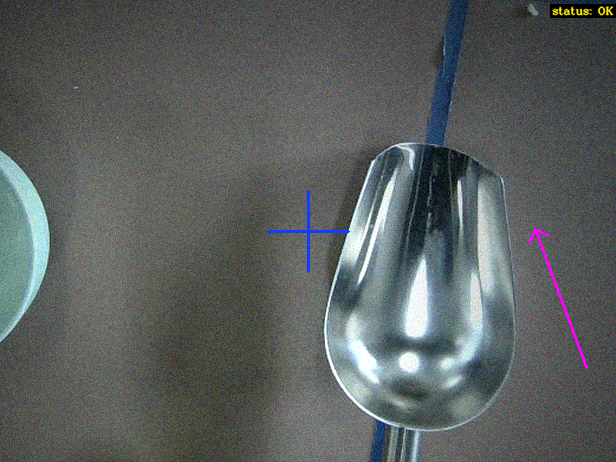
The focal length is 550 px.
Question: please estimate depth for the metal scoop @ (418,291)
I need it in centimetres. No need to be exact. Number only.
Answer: 30

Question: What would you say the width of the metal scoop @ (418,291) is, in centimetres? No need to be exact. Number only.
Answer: 10

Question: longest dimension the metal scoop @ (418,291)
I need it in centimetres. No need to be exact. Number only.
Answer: 16

